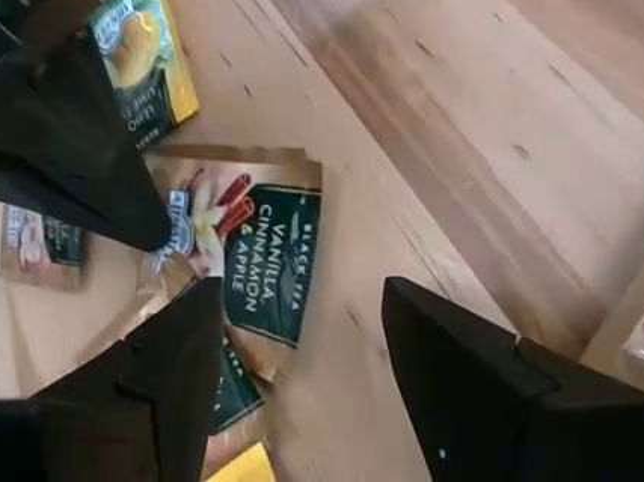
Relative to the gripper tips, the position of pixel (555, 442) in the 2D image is lower.
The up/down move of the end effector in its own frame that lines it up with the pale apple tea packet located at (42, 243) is 3.7 centimeters down.
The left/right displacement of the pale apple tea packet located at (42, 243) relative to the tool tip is 11.3 centimeters left.
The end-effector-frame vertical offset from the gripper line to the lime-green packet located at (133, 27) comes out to 5.6 centimeters up.
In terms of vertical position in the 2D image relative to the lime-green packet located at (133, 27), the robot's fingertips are further down.
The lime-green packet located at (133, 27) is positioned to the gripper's left.
